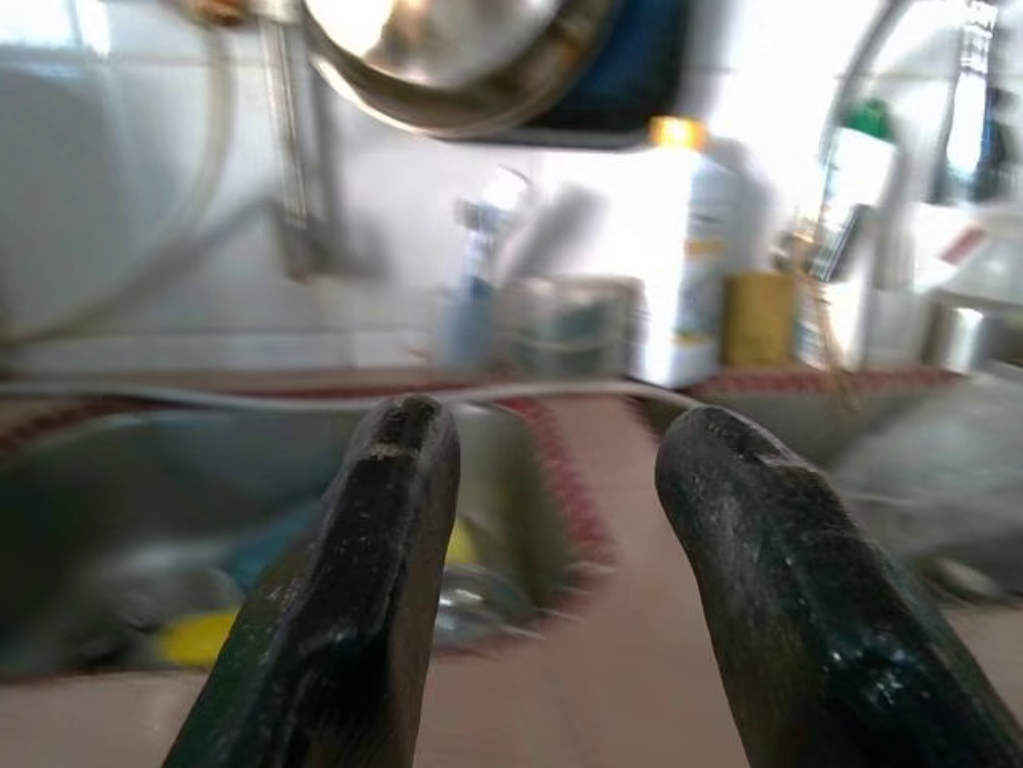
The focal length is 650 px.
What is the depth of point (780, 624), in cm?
6.5
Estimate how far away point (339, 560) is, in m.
0.062
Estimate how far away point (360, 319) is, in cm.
61.8
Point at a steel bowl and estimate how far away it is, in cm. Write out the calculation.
Location: (477, 79)
Edges: (318, 69), (584, 69)
Apparent span = 584 - 318 = 266 px
Real span ~ 22.3 cm
Depth = focal length * real span / apparent span = 650 * 22.3 / 266 = 54.5 cm
